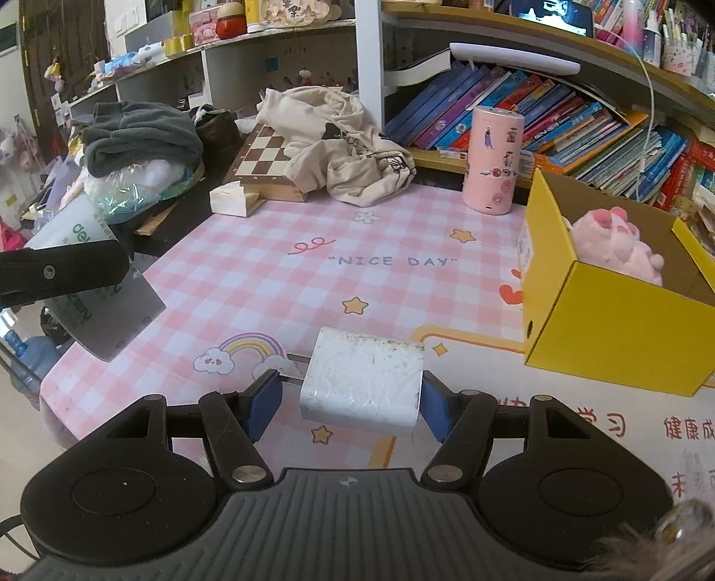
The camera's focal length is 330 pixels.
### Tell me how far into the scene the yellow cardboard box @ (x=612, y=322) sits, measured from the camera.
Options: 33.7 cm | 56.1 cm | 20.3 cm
20.3 cm

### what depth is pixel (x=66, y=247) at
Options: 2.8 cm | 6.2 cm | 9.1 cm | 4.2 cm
9.1 cm

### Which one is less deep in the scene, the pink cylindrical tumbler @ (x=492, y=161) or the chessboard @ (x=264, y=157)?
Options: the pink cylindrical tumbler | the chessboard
the pink cylindrical tumbler

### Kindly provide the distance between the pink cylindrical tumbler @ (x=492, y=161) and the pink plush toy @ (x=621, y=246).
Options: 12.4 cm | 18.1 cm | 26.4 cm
26.4 cm

